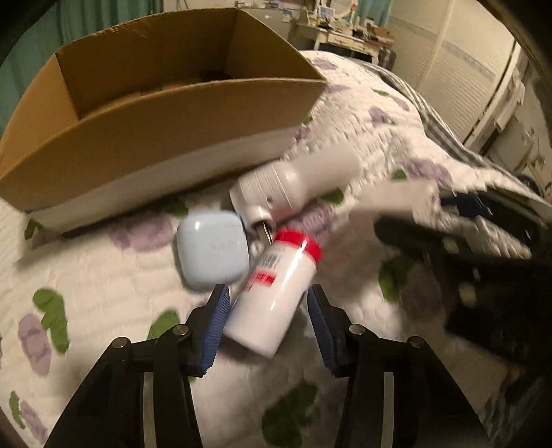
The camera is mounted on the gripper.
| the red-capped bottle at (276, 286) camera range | 10.6 cm |
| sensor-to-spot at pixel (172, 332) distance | 7.3 cm |
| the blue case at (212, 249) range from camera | 11.7 cm |
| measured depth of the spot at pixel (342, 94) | 19.5 cm |
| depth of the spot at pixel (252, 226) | 13.0 cm |
